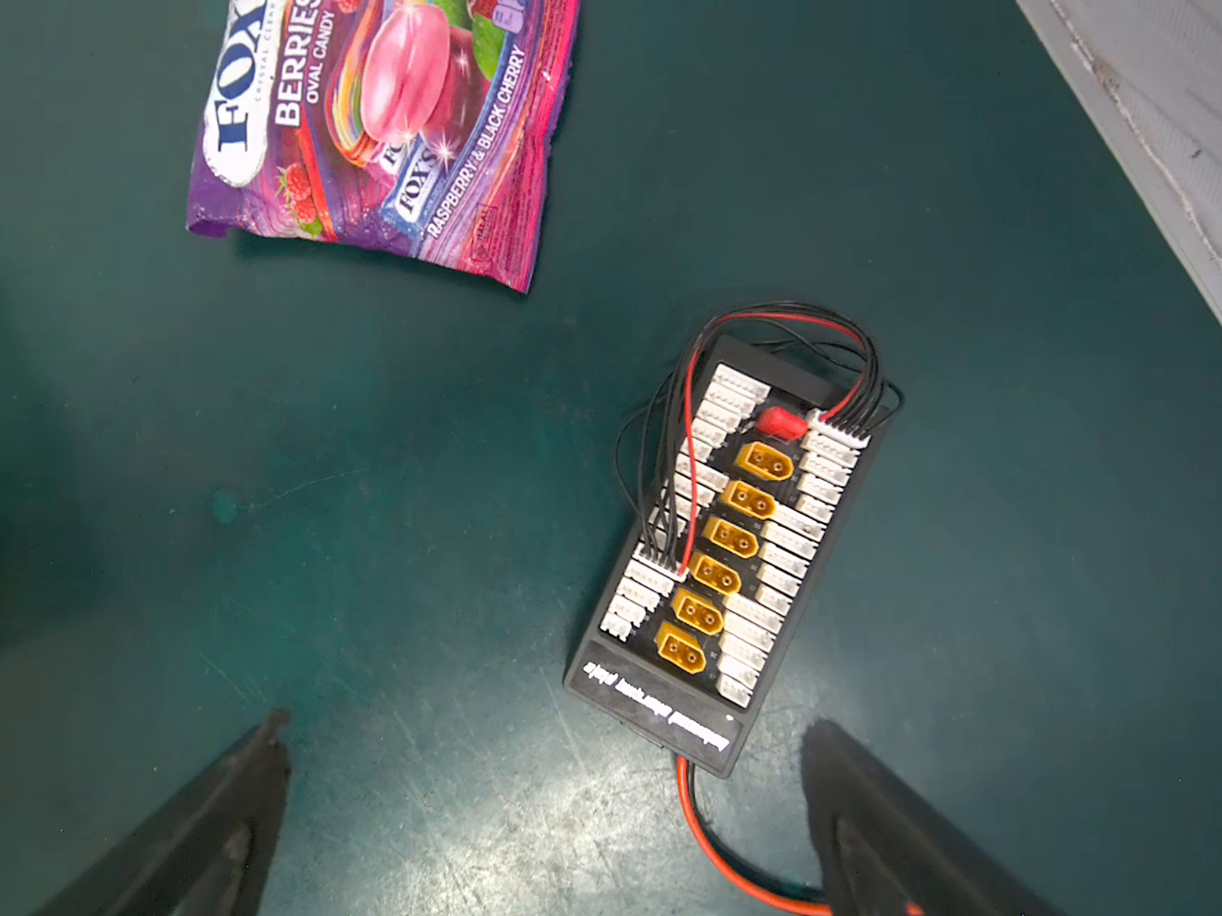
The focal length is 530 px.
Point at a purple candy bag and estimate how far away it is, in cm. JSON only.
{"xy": [386, 122], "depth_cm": 20.5}
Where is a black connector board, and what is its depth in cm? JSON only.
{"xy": [734, 552], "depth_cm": 18.9}
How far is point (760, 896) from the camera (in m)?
0.196
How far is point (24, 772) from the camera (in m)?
0.239
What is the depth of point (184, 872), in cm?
6.9
